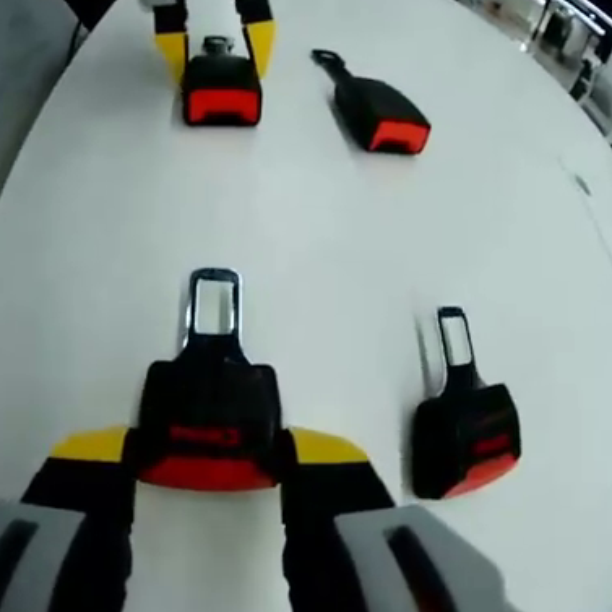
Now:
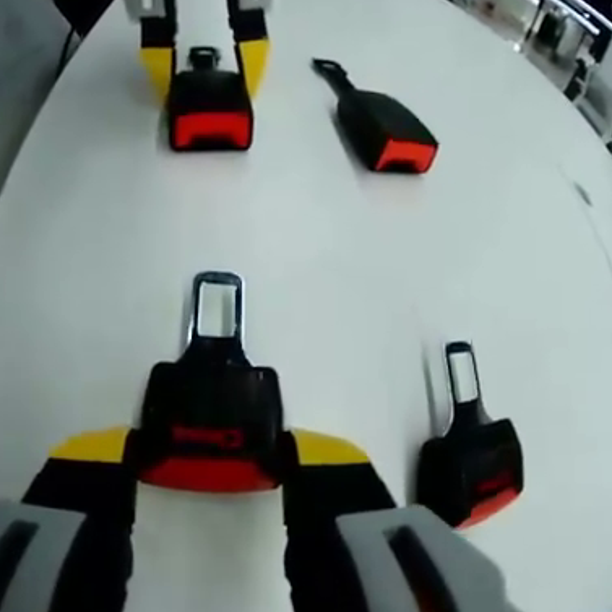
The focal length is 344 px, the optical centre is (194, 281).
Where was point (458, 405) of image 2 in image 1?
[451, 367]
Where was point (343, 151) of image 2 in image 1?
[339, 134]
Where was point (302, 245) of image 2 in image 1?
[300, 215]
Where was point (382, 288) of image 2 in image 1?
[376, 257]
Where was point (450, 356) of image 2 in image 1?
[442, 320]
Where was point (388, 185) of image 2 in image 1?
[383, 166]
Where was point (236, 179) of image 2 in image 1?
[238, 155]
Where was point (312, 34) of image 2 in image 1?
[316, 28]
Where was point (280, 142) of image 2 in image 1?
[281, 127]
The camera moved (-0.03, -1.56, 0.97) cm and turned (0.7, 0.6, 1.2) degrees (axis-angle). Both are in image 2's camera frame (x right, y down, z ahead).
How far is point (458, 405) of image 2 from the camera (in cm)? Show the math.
Match in image 1: (451, 367)
Lens distortion: too large to triangulate
Depth ≈ 11.0 cm
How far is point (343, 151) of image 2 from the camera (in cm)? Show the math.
Match in image 1: (339, 134)
Lens distortion: too large to triangulate
Depth ≈ 19.6 cm
